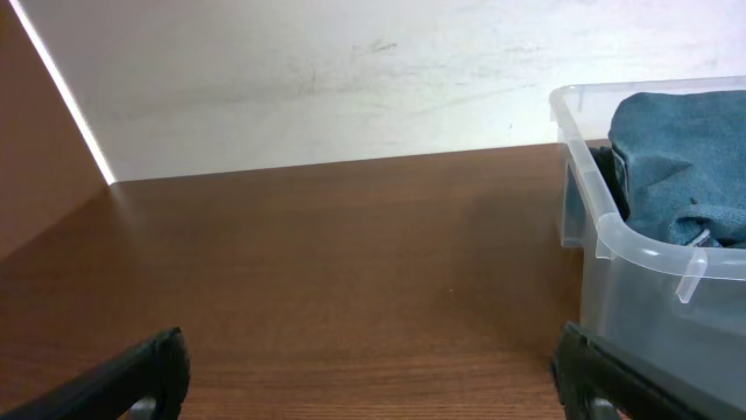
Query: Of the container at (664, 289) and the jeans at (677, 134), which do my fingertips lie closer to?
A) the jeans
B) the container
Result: B
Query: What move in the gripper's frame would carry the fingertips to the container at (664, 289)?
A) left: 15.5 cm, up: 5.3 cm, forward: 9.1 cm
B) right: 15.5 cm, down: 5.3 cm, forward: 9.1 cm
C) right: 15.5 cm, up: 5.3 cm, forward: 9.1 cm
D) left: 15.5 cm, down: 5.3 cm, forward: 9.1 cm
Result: B
